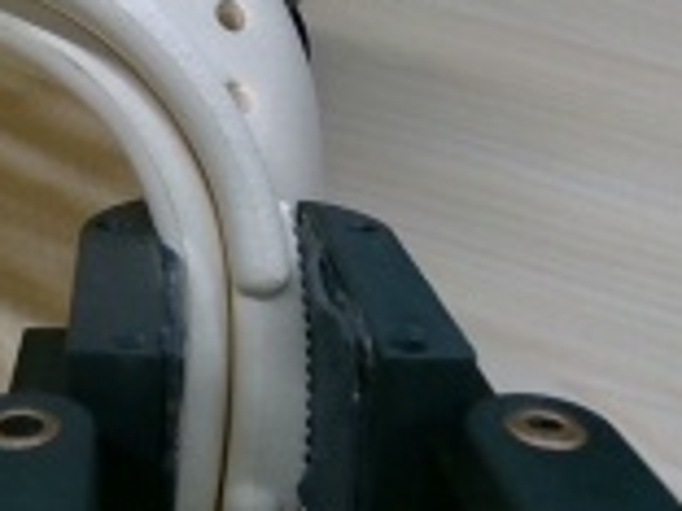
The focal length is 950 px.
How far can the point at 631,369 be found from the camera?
0.347 metres

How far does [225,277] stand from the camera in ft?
0.310

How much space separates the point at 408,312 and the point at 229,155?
2.4 centimetres

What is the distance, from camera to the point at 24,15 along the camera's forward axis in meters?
0.094

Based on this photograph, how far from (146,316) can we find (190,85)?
0.083 feet

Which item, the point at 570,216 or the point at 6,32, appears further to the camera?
the point at 570,216

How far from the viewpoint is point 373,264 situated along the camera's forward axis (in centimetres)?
9.4

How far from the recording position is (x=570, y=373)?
1.110 ft

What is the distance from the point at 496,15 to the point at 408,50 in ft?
0.206

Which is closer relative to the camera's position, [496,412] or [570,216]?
[496,412]

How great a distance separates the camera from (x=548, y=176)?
0.413 meters

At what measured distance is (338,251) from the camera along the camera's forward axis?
0.314 feet

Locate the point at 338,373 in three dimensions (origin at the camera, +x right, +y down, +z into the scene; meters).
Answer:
(-0.001, 0.010, 0.086)

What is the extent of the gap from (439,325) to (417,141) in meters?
0.333

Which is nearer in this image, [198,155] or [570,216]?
[198,155]

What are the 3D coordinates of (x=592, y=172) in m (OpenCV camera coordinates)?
(0.101, -0.035, 0.420)

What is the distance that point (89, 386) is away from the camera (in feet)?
0.245

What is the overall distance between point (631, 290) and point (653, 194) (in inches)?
2.40

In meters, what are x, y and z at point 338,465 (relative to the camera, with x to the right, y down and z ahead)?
(-0.001, 0.018, 0.086)

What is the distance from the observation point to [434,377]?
7.9cm
